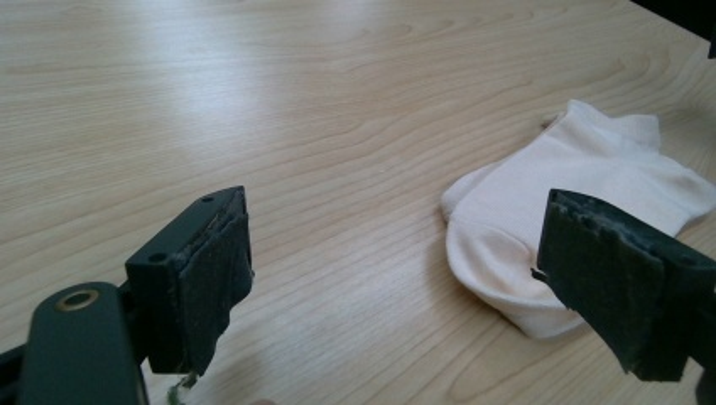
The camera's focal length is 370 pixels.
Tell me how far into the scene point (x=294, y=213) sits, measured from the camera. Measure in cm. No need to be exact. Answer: It's about 16 cm away.
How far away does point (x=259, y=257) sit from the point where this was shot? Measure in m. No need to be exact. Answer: It's roughly 0.14 m from the lens.
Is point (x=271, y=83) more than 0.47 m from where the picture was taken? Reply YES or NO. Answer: NO
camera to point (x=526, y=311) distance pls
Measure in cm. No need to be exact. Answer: 14 cm, roughly.
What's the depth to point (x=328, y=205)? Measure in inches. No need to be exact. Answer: It's about 6 in away.
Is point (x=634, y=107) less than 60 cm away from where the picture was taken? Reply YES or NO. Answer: YES
